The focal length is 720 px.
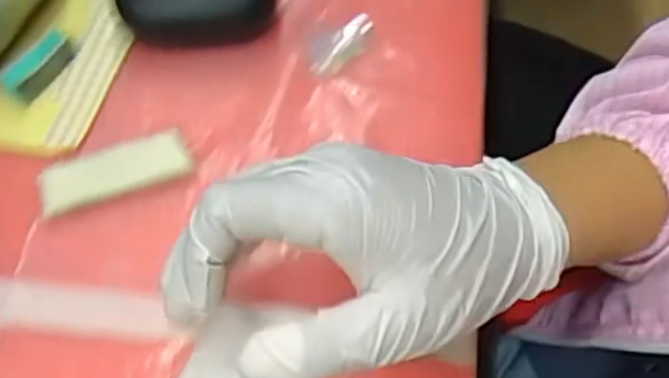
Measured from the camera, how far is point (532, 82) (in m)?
0.512

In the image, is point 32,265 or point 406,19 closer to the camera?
point 32,265

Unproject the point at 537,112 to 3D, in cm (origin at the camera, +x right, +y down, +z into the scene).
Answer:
(13.9, -5.2, 49.9)

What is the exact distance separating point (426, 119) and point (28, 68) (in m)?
0.200

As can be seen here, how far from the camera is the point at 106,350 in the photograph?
302mm

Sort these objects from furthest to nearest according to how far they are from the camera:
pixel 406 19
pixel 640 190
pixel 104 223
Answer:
pixel 406 19 > pixel 104 223 > pixel 640 190

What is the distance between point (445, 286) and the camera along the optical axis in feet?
0.775

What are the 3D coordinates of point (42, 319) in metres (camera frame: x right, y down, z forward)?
(-0.126, 0.056, 0.308)

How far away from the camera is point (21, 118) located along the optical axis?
0.357 meters

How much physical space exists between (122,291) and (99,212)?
0.041 m

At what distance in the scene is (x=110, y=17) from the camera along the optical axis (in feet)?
1.226

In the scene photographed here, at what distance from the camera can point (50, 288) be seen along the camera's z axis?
316 mm

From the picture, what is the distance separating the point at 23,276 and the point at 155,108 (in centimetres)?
10.1

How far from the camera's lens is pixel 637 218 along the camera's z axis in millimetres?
293

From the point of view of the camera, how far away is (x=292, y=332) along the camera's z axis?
8.81 inches

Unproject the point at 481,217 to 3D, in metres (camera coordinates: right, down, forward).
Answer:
(0.050, 0.009, 0.247)

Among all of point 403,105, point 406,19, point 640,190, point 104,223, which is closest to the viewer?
point 640,190

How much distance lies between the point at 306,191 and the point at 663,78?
166 millimetres

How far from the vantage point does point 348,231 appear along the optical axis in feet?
0.761

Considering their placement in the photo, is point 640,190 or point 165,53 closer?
point 640,190

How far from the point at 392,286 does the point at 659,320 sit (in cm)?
11.0

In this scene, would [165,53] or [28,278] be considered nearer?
[28,278]

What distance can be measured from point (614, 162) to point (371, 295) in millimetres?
125
